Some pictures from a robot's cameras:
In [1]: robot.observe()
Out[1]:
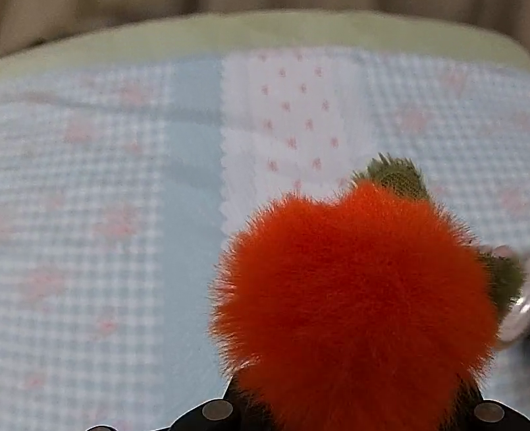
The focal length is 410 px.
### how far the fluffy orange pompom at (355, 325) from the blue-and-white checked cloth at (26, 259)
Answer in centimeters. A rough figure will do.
Straight line: 42 centimetres.

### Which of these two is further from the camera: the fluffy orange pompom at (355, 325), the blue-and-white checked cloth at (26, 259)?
The blue-and-white checked cloth, by depth.

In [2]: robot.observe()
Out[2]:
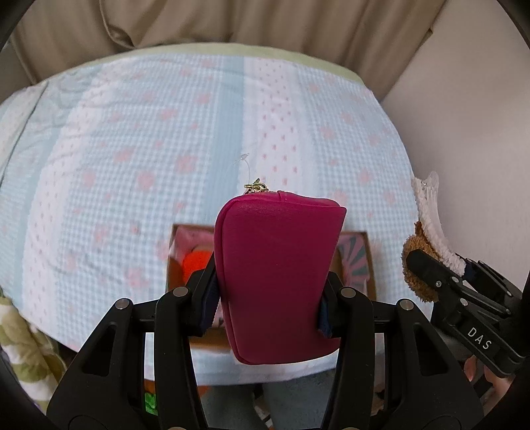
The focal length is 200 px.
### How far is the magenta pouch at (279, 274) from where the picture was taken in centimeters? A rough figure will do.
I'd say 8 centimetres.

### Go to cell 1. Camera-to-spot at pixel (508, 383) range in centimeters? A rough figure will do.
Somewhere near 30 centimetres.

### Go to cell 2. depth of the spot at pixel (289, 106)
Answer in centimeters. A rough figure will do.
Its depth is about 56 centimetres.

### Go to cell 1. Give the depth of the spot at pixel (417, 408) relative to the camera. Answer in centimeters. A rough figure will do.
About 7 centimetres.

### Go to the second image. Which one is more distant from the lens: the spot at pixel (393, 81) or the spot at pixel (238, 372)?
The more distant is the spot at pixel (393, 81).

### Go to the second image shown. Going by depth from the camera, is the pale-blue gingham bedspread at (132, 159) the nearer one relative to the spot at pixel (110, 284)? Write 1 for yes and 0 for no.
0

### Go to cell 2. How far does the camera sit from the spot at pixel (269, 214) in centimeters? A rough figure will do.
I'd say 8 centimetres.

